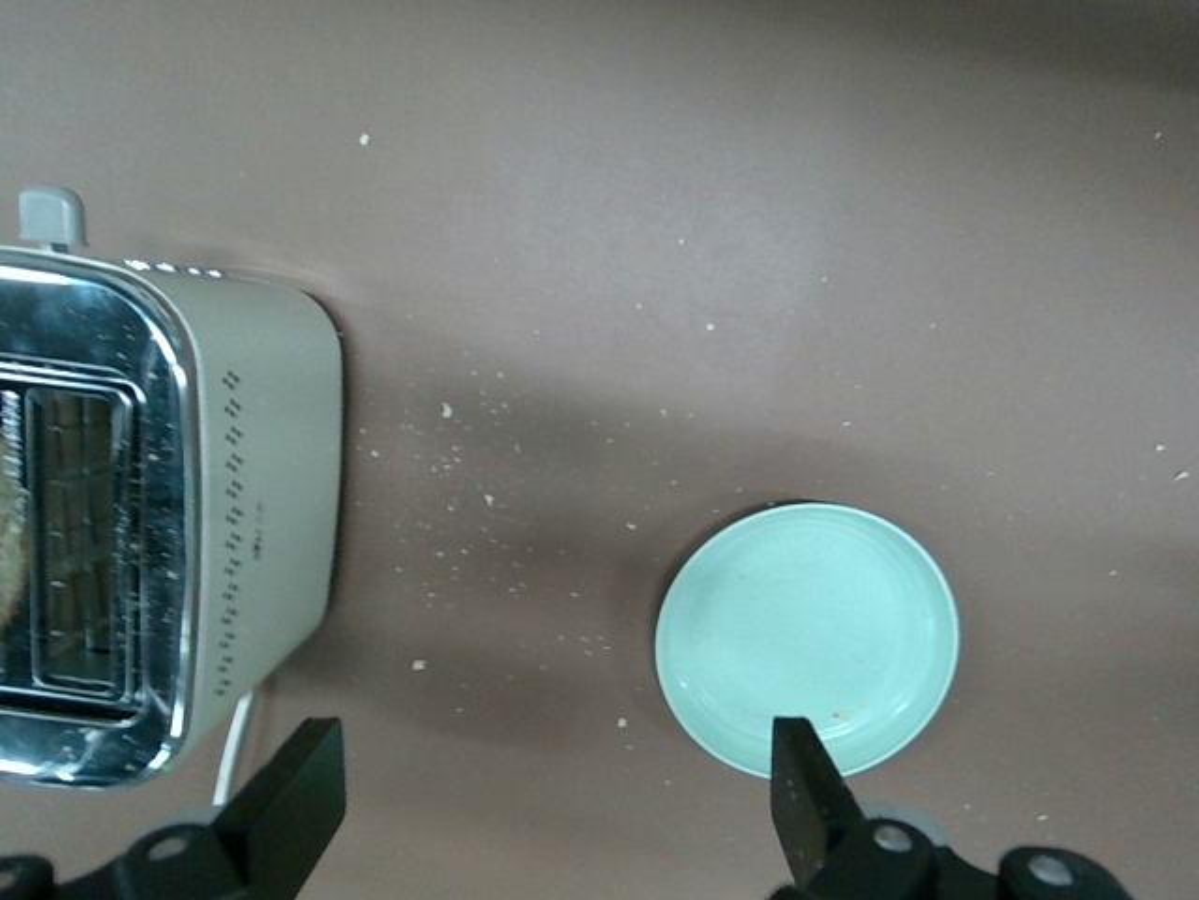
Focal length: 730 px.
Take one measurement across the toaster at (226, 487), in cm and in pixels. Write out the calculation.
True span ≈ 18.1 cm
Edge pixels: (23, 487), (341, 487)
Span in pixels = 341 − 23 = 318 px
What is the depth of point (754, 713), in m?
0.51
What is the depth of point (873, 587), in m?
0.49
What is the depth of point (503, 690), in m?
0.52
